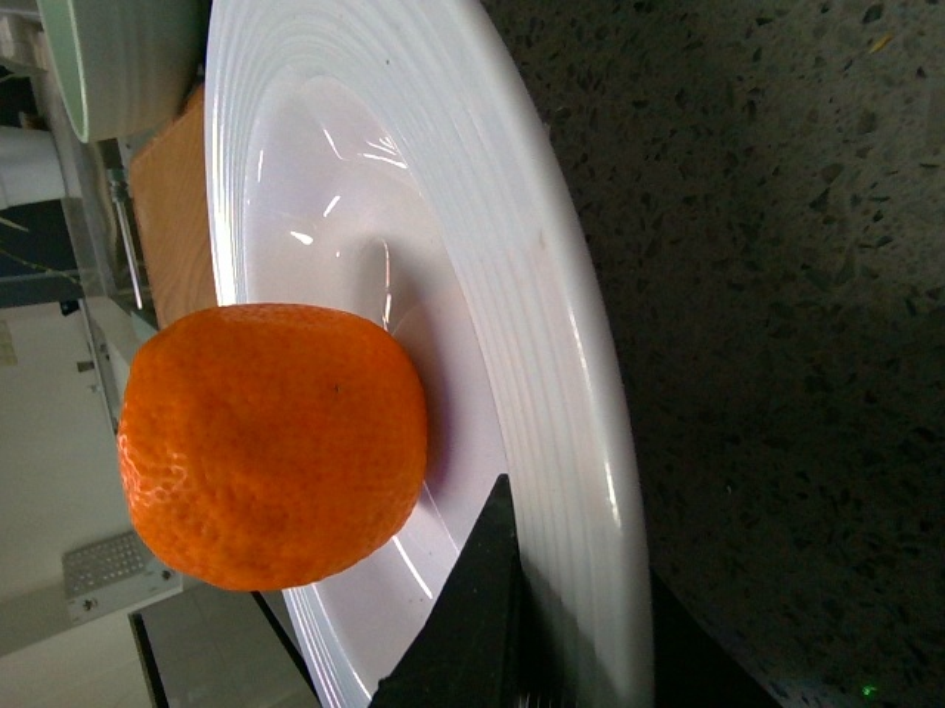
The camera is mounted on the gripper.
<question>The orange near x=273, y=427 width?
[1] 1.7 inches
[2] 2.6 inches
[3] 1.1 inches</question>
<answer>[2]</answer>
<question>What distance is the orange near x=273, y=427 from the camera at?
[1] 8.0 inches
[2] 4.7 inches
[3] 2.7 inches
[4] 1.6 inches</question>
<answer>[2]</answer>
